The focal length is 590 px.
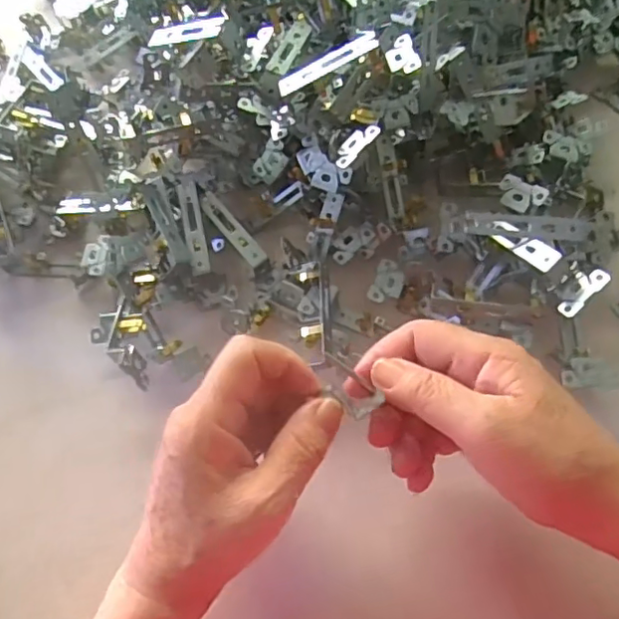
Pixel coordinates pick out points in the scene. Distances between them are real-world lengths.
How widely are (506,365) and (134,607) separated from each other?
20.7 centimetres

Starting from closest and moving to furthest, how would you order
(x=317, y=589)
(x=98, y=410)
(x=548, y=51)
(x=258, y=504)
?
1. (x=258, y=504)
2. (x=317, y=589)
3. (x=98, y=410)
4. (x=548, y=51)

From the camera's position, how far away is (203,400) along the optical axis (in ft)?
0.917

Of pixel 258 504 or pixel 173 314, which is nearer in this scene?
pixel 258 504

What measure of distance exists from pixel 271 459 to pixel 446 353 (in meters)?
0.102

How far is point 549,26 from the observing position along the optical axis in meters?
0.449

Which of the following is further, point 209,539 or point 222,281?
point 222,281

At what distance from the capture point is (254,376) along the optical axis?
0.288m

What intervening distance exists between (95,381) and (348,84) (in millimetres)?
263

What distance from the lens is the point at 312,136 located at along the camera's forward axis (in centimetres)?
40.5

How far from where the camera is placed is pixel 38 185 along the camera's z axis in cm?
46.3

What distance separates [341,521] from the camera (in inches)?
13.99

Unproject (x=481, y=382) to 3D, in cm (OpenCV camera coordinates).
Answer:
(8.3, 3.5, 28.6)

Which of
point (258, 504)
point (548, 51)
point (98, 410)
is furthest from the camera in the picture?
point (548, 51)

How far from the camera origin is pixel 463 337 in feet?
0.986

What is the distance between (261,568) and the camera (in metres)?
0.352

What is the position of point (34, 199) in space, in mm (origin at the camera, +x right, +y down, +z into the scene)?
(-214, -86, 462)

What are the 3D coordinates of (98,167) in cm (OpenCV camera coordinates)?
(-16.9, -11.3, 47.3)

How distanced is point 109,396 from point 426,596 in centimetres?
23.5

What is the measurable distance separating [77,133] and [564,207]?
372 mm

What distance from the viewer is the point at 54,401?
40.6 centimetres

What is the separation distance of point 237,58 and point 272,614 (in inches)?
13.18

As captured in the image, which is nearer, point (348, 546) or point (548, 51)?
point (348, 546)
